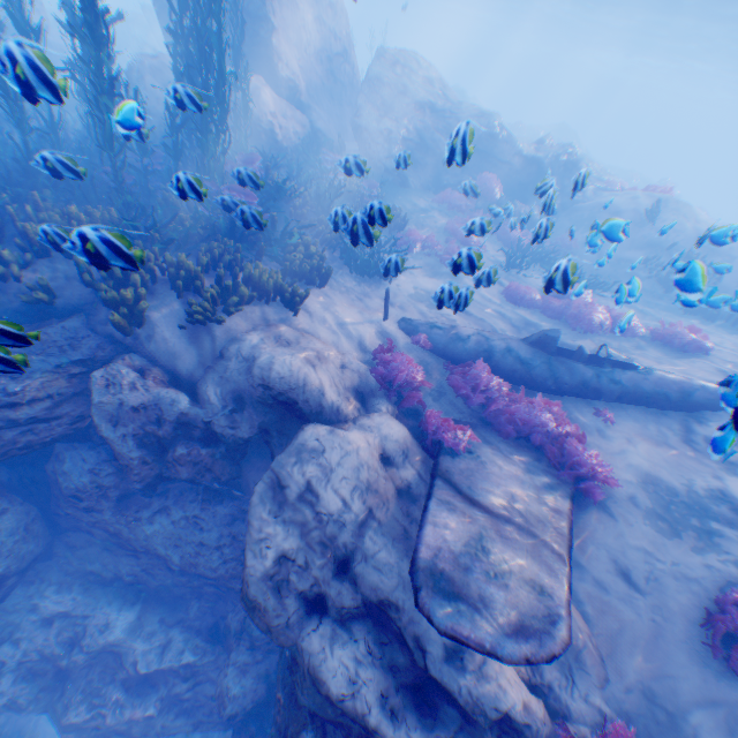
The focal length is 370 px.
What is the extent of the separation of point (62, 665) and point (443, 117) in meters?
23.2

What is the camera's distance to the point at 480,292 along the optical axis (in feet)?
40.8

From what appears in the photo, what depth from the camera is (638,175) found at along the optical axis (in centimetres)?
3497

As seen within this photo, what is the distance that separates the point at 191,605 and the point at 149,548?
7.24 ft

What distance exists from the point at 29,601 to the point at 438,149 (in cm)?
2073

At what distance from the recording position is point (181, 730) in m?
8.07

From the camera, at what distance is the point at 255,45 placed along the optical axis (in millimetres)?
13914

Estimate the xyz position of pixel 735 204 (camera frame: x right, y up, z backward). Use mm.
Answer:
(71189, 31951, -71750)

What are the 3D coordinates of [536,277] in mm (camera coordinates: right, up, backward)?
(6724, 3674, -14789)

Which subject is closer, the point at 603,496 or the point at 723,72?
the point at 603,496

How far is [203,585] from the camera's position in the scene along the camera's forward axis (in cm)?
845

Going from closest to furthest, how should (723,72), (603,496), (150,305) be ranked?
(603,496) < (150,305) < (723,72)

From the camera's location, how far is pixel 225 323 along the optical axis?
285 inches

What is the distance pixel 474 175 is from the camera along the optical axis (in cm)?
1752

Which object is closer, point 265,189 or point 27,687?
point 27,687

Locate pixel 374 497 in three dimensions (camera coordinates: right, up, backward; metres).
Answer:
(0.08, -1.98, -5.70)

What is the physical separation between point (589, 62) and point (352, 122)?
71232mm

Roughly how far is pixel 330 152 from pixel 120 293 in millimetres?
11528

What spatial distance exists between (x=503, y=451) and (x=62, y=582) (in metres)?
10.0

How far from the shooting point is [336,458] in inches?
231

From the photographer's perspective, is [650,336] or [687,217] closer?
[650,336]

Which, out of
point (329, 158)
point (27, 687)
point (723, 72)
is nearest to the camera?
point (27, 687)

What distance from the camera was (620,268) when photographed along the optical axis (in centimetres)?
1631
